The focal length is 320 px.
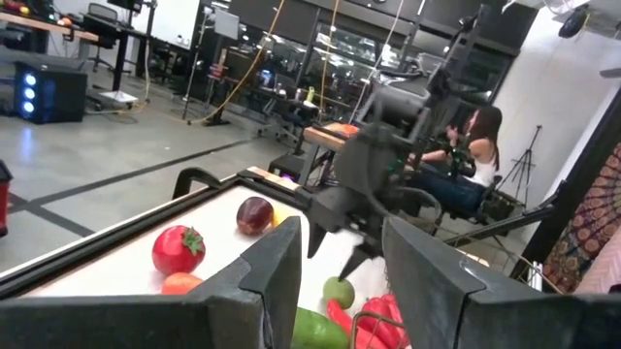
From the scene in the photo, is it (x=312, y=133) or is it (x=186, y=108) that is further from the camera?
(x=186, y=108)

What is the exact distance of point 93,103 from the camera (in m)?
3.337

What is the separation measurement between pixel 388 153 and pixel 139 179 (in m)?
2.413

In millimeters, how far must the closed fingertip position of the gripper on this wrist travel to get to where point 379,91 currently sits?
329

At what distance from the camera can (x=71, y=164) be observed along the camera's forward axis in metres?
2.215

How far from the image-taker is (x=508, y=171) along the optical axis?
4102mm

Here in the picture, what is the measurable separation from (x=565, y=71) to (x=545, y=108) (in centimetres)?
45.3

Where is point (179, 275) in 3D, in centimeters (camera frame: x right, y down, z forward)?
(-16.6, 12.1, 38.6)

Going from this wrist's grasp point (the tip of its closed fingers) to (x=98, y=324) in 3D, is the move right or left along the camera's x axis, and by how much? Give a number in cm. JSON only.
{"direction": "left", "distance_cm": 3.4}

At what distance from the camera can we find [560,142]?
12.475ft

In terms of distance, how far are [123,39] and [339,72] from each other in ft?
8.401

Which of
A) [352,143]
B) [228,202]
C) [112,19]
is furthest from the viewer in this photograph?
[112,19]

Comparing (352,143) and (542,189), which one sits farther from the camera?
(542,189)

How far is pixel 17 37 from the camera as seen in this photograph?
2723 millimetres

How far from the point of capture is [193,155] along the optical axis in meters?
3.137

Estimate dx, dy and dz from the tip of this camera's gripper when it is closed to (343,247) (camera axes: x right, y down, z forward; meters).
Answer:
(0.056, 0.135, 0.579)

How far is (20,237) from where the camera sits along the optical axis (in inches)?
57.41

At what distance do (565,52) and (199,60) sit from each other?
4.523 meters

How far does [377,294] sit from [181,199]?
1.363 feet

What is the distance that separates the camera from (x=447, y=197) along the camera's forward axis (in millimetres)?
2063

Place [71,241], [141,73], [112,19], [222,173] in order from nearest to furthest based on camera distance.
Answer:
[71,241], [222,173], [112,19], [141,73]

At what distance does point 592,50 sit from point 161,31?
16.992 feet

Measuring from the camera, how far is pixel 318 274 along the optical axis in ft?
1.845

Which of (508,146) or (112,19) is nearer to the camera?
(112,19)

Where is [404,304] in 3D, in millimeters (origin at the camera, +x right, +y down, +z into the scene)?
(25, 35, 87)

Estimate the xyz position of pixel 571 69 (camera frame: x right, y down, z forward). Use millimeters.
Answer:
(3052, -1285, 3687)

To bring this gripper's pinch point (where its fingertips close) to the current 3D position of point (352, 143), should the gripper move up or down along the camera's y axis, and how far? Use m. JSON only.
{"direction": "up", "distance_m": 0.057}
